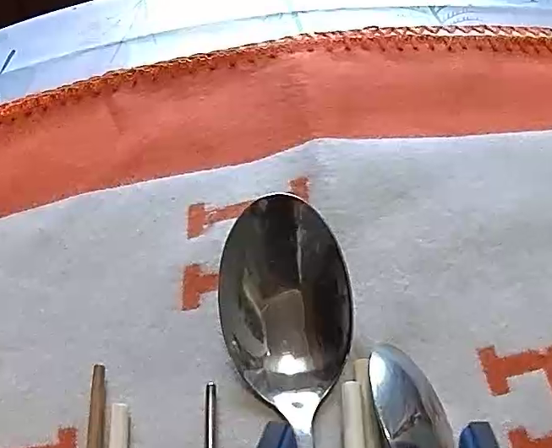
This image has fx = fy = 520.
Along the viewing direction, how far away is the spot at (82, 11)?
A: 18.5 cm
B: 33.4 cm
B
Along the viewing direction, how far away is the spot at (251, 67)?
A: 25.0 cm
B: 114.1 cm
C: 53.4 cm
A
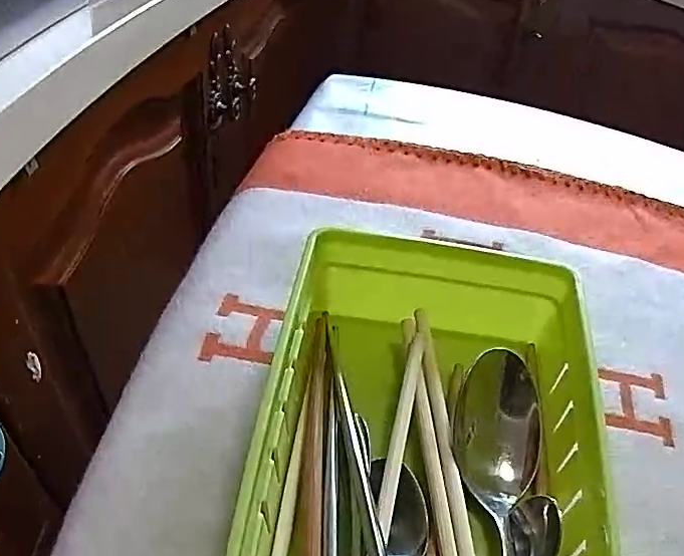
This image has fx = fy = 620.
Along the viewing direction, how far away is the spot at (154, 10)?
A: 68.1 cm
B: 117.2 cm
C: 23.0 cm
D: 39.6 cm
D
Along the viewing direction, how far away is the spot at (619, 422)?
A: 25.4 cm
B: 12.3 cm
A
